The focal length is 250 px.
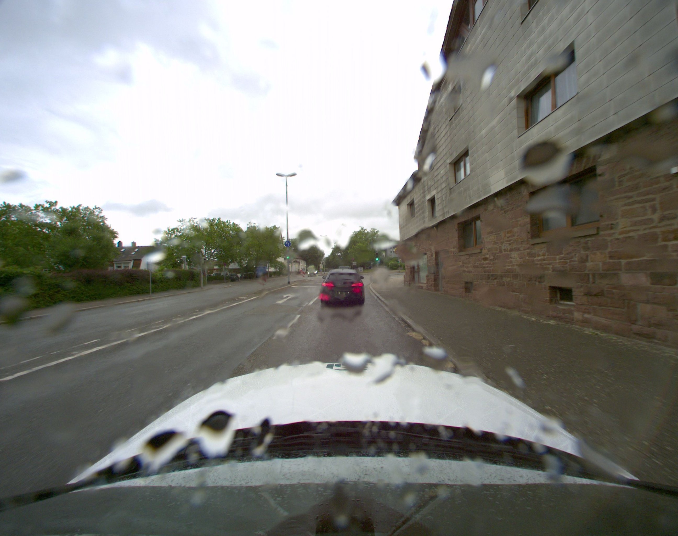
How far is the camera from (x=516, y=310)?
707 cm

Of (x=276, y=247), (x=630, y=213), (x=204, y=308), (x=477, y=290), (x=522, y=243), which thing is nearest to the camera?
(x=630, y=213)

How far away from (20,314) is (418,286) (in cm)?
1873

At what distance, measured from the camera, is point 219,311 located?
29.7ft

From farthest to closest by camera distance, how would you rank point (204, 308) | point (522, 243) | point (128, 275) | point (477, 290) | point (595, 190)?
point (128, 275) > point (204, 308) > point (477, 290) > point (522, 243) > point (595, 190)

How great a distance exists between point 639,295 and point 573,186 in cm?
272

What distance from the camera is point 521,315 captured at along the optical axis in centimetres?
657

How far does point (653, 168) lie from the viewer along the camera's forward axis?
4.06 metres

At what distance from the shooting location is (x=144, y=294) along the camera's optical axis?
18.6m

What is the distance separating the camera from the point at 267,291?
53.0 ft

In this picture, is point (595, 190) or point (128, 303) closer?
point (595, 190)

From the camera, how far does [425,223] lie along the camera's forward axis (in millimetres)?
13409

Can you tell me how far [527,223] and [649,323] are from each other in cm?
334

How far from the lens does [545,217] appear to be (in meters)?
6.63

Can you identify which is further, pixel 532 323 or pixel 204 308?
pixel 204 308

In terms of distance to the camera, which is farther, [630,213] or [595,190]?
[595,190]

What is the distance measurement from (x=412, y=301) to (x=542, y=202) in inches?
219

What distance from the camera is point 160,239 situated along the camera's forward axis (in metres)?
46.0

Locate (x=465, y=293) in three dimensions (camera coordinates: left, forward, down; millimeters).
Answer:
(-4773, 9953, 1037)

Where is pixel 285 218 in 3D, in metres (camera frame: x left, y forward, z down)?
(5.39, 23.51, -4.39)

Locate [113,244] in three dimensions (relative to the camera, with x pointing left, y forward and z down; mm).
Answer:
(30050, 33099, -2798)

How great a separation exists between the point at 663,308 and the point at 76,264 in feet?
146

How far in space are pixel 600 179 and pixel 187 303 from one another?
14538mm
